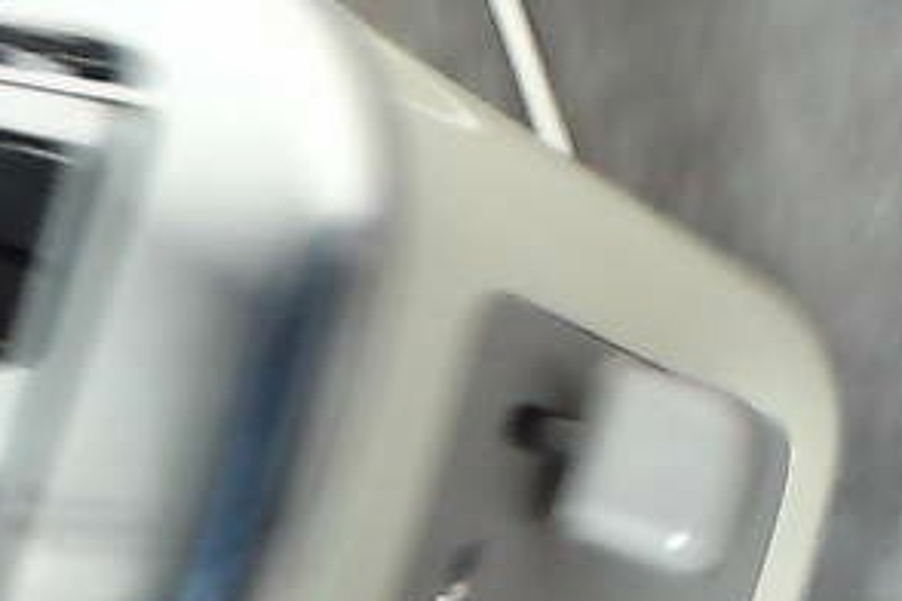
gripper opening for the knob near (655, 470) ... 25 millimetres
